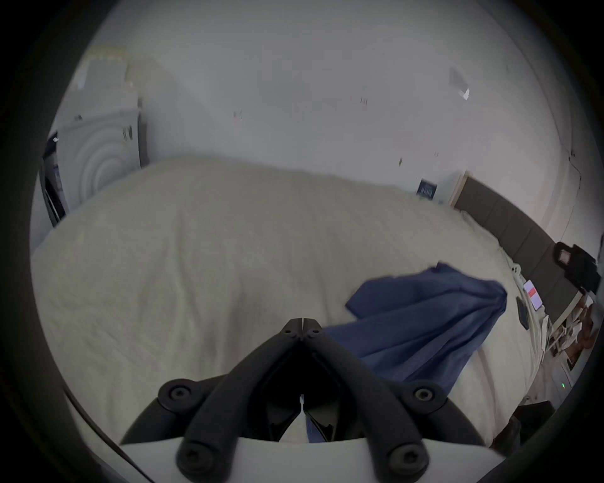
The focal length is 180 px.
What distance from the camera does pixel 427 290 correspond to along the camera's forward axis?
231 millimetres

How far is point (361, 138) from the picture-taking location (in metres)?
0.84

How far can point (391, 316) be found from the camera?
203mm

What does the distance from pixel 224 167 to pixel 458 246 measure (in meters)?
0.99

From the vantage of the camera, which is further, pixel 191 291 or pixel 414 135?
pixel 414 135

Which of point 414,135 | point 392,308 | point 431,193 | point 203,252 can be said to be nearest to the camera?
point 392,308

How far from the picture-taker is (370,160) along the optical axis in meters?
0.92

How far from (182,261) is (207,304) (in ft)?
0.31

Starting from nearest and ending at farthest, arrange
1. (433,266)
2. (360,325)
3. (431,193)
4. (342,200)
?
(360,325) < (433,266) < (342,200) < (431,193)

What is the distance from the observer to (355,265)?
0.32 meters

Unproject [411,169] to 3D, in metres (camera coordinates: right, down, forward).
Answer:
(0.704, -0.472, 0.952)

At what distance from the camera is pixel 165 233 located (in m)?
0.28

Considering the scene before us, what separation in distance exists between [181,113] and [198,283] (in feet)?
3.37

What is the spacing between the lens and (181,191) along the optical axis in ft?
1.40

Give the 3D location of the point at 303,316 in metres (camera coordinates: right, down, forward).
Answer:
(0.001, 0.097, 0.220)

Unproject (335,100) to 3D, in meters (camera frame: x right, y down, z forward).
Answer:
(0.167, -0.724, 0.719)

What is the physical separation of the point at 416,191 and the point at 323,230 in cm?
103.8

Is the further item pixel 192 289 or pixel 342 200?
pixel 342 200

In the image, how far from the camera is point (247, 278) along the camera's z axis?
0.25 metres

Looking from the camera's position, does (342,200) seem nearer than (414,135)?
Yes

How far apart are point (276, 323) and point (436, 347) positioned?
216 millimetres

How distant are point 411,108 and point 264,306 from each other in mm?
1213

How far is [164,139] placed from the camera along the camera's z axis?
28.63 inches
